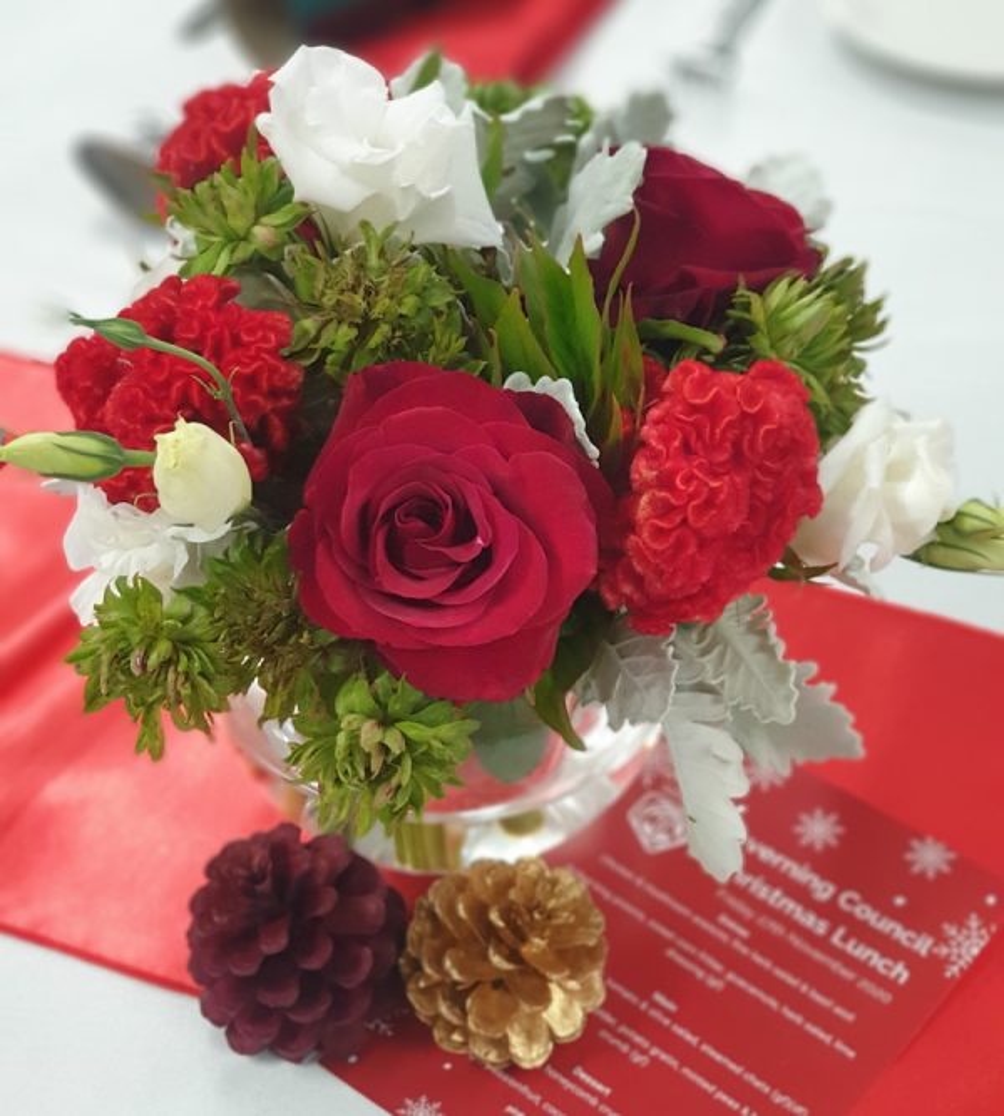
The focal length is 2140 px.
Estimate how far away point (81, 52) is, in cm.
109.6
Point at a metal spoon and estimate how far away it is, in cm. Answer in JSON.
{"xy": [119, 176], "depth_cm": 91.9}
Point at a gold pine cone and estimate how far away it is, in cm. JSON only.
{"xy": [506, 961], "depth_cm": 59.6}
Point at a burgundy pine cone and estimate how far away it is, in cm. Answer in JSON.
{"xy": [295, 944], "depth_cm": 58.8}
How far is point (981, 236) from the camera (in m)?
0.937
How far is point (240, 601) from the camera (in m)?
0.526
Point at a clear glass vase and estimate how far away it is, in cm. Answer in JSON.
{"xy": [481, 793], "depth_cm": 63.7}
